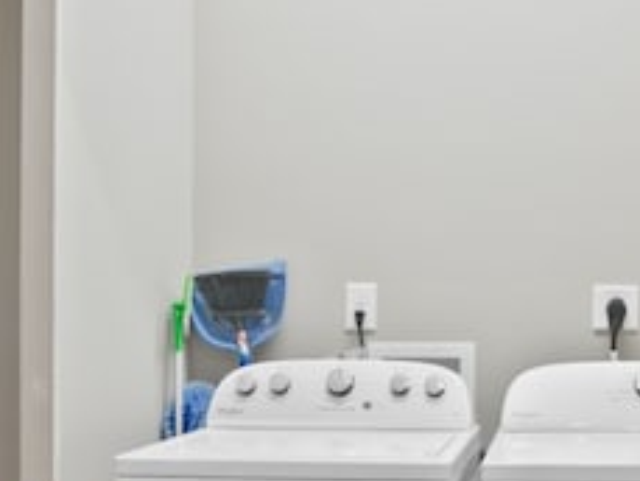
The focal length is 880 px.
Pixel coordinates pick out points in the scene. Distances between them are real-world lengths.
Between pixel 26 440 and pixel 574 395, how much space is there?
1467 mm

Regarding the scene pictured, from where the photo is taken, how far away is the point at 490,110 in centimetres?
252

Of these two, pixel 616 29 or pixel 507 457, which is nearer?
pixel 507 457

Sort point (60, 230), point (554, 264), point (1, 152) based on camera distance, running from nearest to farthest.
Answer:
point (1, 152) → point (60, 230) → point (554, 264)

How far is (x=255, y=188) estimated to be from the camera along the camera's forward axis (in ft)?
8.79

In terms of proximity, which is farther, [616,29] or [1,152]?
[616,29]

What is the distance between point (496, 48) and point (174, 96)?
0.91m

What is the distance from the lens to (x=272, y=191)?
267 centimetres

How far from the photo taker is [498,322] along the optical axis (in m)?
2.46

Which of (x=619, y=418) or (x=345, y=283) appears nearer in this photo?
(x=619, y=418)

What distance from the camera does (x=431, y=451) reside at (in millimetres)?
1839

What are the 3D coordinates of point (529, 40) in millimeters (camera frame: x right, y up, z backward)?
(605, 570, -2503)

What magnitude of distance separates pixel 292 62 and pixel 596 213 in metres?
0.99

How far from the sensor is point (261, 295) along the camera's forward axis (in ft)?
8.41

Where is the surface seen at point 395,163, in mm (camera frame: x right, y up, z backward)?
(230, 220, -2582)

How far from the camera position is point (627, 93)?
242 cm

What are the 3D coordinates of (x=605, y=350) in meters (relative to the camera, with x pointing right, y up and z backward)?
(0.80, -0.31, -2.37)

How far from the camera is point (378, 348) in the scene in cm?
251

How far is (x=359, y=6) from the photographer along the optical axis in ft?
8.68

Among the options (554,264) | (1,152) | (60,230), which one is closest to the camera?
(1,152)

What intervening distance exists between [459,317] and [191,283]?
765 millimetres

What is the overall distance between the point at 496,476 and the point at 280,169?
1.29 meters

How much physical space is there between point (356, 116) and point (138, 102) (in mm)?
598
